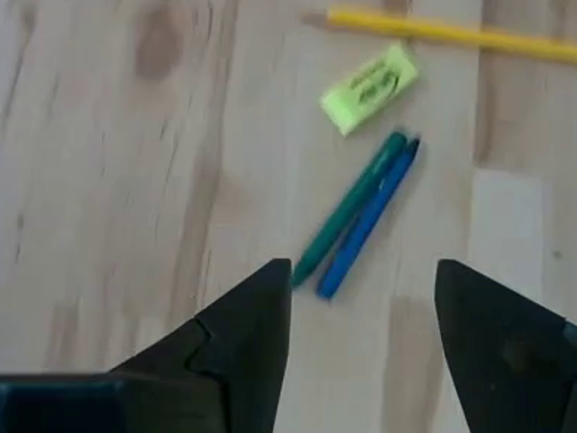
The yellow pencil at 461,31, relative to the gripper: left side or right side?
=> Right
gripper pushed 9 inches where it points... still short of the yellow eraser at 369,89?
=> Nope
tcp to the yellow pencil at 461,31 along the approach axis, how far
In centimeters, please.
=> 16.3 centimeters
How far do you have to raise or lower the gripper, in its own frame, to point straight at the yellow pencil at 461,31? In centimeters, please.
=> Up 5.3 centimeters
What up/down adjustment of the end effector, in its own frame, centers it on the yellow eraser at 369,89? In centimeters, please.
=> Up 2.8 centimeters
